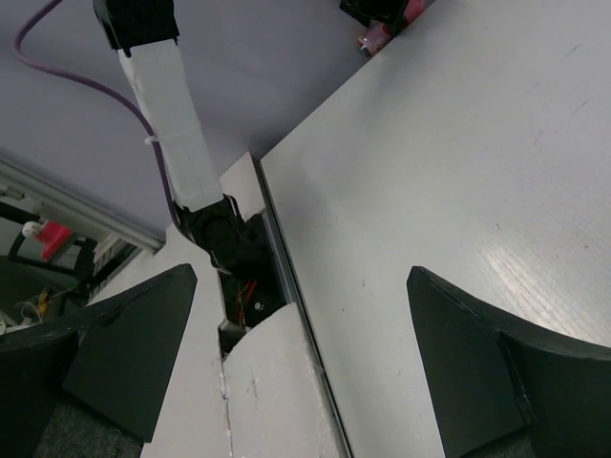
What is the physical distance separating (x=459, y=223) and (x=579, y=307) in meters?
0.138

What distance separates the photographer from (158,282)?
0.390 feet

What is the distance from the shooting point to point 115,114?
25.77 inches

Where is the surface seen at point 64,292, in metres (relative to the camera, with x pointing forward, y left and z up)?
(2.228, 1.499, -0.398)

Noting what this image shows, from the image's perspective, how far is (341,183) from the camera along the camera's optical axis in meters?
0.560

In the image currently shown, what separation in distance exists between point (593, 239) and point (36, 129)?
31.49 inches

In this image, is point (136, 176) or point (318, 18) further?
point (136, 176)

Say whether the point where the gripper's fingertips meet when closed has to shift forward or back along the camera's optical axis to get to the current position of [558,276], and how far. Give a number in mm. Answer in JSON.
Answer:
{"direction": "forward", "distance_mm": 172}

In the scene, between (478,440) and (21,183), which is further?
(21,183)

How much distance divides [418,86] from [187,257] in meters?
0.519

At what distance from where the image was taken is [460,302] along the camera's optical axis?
10.2 centimetres

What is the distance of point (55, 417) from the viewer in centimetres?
7.2

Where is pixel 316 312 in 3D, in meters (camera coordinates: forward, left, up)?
(0.470, -0.003, -0.108)

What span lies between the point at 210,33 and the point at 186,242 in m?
0.394

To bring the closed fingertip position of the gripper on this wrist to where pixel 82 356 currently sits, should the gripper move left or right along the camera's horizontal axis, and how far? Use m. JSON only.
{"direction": "left", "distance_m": 0.044}

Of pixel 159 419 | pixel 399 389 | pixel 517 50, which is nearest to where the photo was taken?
pixel 399 389

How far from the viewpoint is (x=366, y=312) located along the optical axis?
0.425 metres

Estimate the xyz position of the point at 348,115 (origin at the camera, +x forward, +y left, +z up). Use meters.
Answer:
(0.631, -0.059, 0.186)

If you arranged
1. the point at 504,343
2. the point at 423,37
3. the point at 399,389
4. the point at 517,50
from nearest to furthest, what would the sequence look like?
the point at 504,343 < the point at 399,389 < the point at 517,50 < the point at 423,37

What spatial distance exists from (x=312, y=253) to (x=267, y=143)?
1.135 ft

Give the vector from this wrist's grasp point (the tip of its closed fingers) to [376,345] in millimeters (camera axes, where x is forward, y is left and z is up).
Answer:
(248, -73, -108)

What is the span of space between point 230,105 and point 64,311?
6.954 ft

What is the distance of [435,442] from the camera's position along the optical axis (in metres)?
0.319

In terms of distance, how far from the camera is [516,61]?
18.31 inches

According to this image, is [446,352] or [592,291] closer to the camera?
[446,352]

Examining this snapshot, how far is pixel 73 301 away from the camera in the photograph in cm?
226.2

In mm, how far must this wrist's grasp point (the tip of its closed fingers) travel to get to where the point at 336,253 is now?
351
